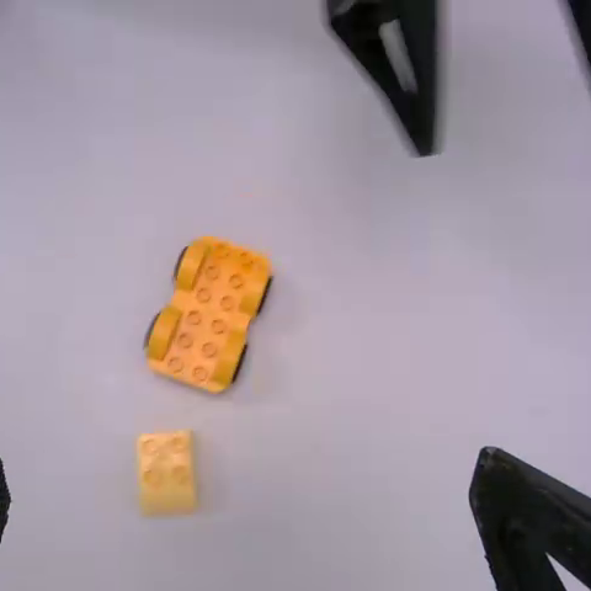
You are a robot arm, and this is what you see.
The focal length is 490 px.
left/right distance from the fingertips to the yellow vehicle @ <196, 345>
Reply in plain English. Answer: The left/right gap between the gripper fingers and the yellow vehicle @ <196, 345> measures 25mm to the left.
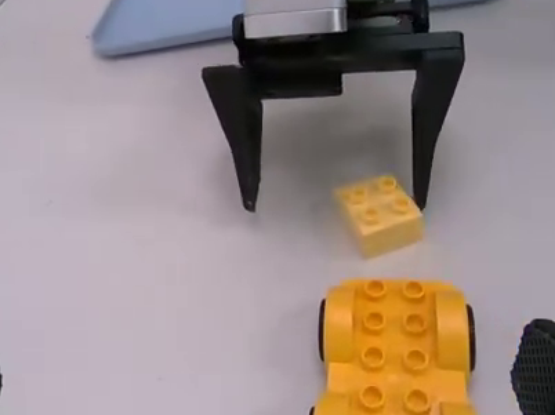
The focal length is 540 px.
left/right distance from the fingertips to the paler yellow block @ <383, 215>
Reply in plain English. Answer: The left/right gap between the gripper fingers and the paler yellow block @ <383, 215> measures 64mm to the right.
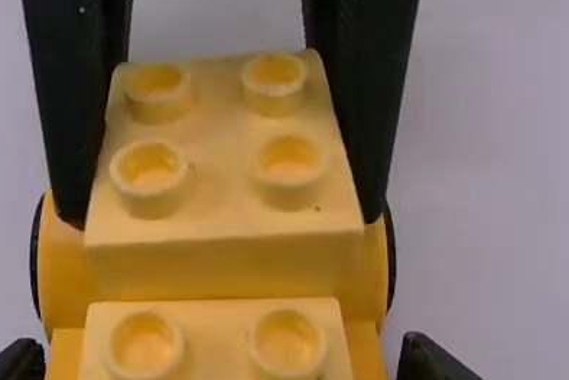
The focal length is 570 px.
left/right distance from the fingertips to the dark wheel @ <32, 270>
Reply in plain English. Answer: The left/right gap between the gripper fingers and the dark wheel @ <32, 270> measures 31mm to the left.
